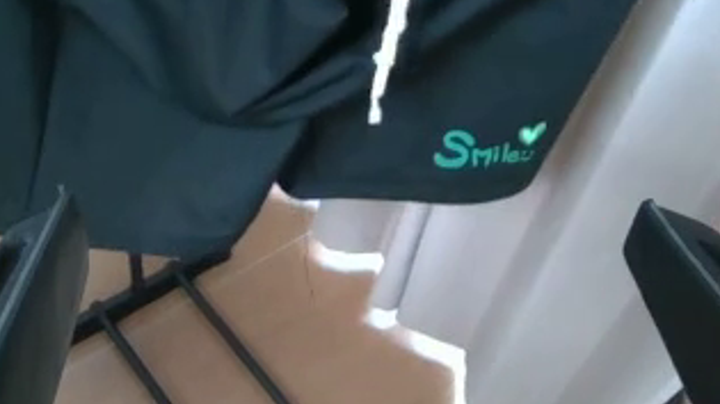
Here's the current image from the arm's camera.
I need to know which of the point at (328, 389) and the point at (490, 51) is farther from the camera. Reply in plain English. Between the point at (328, 389) and the point at (490, 51), the object deeper in the scene is the point at (328, 389).
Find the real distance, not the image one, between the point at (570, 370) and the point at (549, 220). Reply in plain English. Taking depth into account, the point at (570, 370) and the point at (549, 220) are 11.6in apart.
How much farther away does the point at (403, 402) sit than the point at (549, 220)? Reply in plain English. With the point at (549, 220) set to zero depth, the point at (403, 402) sits at 10.4in.
